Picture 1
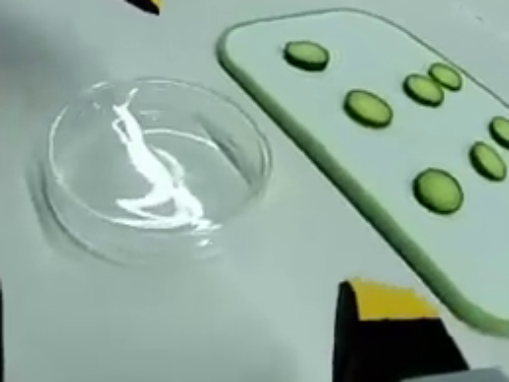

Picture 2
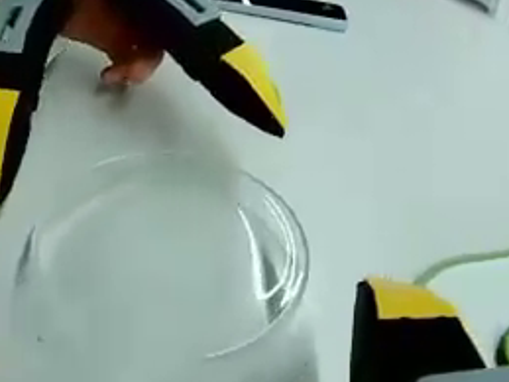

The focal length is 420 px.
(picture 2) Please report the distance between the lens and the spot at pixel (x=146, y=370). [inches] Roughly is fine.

5

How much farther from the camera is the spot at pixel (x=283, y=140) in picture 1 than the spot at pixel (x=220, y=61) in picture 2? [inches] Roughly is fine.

2

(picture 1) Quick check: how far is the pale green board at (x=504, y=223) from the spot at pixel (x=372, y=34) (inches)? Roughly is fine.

8

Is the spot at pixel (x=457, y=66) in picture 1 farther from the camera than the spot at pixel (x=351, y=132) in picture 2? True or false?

true

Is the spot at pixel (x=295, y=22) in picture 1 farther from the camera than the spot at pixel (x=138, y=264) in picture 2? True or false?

true

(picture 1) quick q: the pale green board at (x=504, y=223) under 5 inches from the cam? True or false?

false

